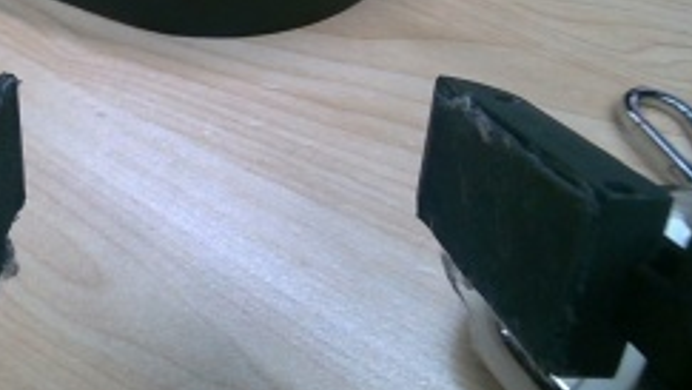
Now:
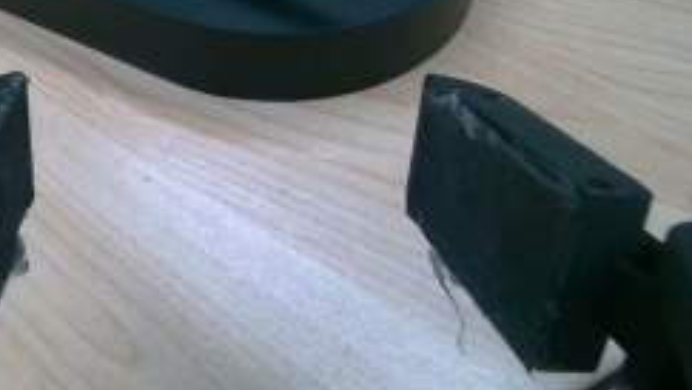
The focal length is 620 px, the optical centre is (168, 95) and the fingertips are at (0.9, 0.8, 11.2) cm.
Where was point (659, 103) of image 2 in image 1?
[574, 29]
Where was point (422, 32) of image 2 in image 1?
out of view
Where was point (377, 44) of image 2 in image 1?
out of view
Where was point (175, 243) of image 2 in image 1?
[131, 172]
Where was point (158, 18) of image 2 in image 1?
out of view
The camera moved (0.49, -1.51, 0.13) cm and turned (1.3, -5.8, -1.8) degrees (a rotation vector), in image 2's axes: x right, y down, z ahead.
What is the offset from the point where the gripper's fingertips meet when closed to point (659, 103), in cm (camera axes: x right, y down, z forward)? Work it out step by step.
In image 1: (574, 29)
Lens distortion: small
Corrected for the turn = (574, 29) rotated by (-1.3, 5.8, 1.8) degrees = (671, 53)
Shift in y = 53 - 103 = -50 px
Pixels from centre = 53 - 95 = -42 px
Depth = (focal length * move down - pixels from centre * move ahead) / shift = (620 * (-1.51) - (-42) * 0.13) / (-50) = (-936.2 - (-5.46)) / (-50) = -930.74 / (-50) = 18.6 cm
Right of the camera ~ 14.9 cm
Down from the camera ~ 0.2 cm
From the fingertips = (right, down, depth) - fingertips = (14.9, 0.2, 18.6) - (0.9, 0.8, 11.2) = (14.0, -0.6, 7.4) cm
Between the fingers? no
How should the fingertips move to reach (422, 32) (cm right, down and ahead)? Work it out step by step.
In image 1: out of view, so can't triangulate
Estimated depth ~ 19.2 cm
Right of the camera = (x - centre x) * depth / focal length = (422 - 168) * 19.2 / 620 = 7.9 cm
Down from the camera = (y - centre y) * depth / focal length = (32 - 95) * 19.2 / 620 = -2.0 cm
From the fingertips = (right, down, depth) - fingertips = (7.9, -2.0, 19.2) - (0.9, 0.8, 11.2) = (7.0, -2.8, 8.0) cm
Between the fingers? no
